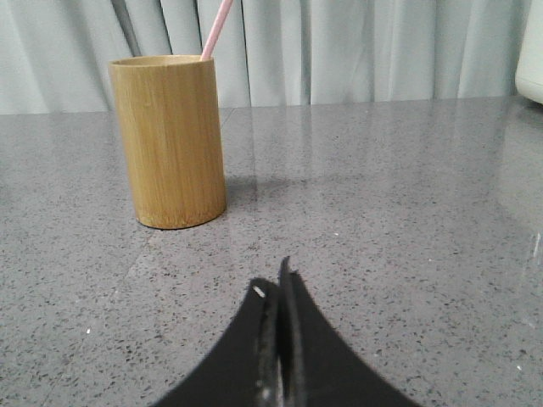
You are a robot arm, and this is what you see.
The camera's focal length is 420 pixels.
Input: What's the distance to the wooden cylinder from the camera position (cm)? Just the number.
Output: 30.1
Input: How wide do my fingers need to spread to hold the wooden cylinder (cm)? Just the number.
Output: 7.5
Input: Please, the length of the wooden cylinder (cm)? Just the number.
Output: 15.0
